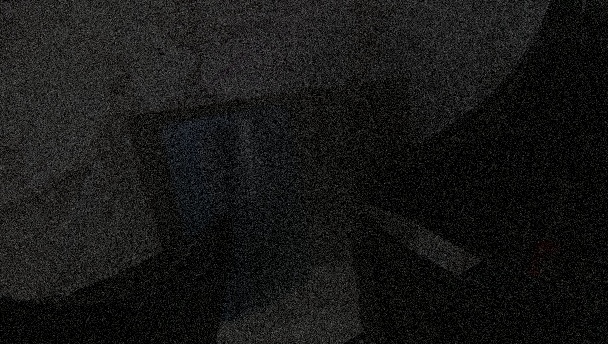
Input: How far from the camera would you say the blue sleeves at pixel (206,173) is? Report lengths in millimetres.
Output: Around 160 mm.
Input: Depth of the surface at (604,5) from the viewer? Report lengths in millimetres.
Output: Roughly 118 mm.
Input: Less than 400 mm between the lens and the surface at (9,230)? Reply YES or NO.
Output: YES
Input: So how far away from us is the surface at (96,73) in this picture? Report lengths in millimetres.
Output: It's 171 mm away.
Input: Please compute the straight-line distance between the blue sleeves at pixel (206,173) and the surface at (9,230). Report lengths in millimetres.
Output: About 101 mm apart.
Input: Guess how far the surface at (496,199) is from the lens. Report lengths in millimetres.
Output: About 152 mm.
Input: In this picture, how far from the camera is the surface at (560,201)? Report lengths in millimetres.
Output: 127 mm, roughly.
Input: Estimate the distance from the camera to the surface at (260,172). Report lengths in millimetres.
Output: That's 167 mm.
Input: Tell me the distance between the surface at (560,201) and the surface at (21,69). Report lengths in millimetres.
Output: Close to 231 mm.
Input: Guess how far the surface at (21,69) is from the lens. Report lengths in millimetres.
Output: 162 mm from the camera.
